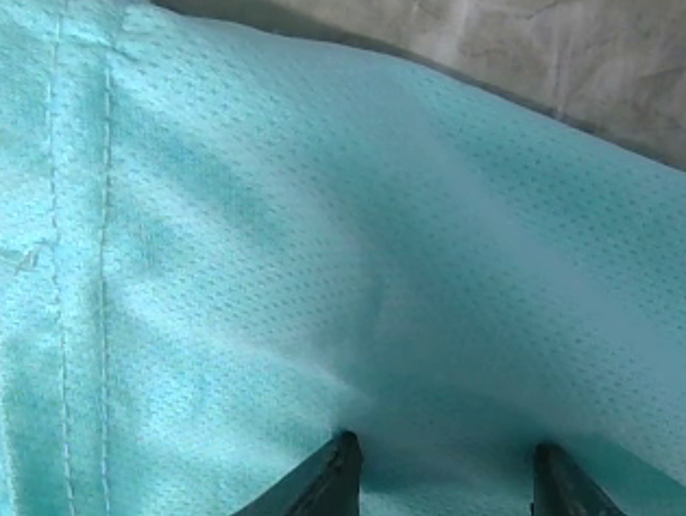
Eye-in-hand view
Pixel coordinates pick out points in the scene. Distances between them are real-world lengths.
The straight-line distance between point 44,168 and point 595,403 is 3.5 inches.
distance from point 388,425 to point 626,345 is roughly 1.6 inches
The camera is separated from point 434,327 by 5.1 inches.
The depth of point 44,168 is 5.2 inches.
From where the picture was taken, point 299,112 is about 4.7 inches away.
From where the picture was taken, point 388,425 is about 5.6 inches away.
